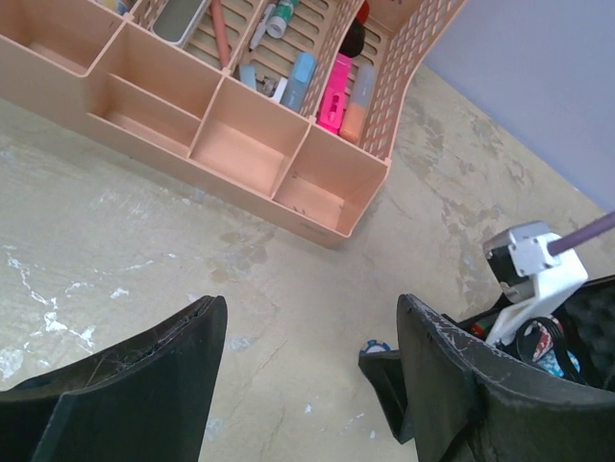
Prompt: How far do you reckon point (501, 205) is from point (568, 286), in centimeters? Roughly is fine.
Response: Best guess: 36 cm.

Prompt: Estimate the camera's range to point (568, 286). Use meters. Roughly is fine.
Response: Point (568, 286) sits about 0.22 m away.

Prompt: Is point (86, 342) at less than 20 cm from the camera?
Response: no

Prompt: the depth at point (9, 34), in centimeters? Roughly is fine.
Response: I'd estimate 34 cm.

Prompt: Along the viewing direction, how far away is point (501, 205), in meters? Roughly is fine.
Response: The depth is 0.55 m.

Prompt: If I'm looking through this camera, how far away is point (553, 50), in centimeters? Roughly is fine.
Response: Maybe 48 cm.

